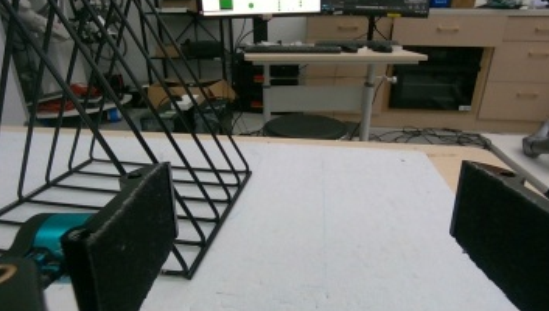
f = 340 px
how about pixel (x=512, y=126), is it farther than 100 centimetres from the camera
yes

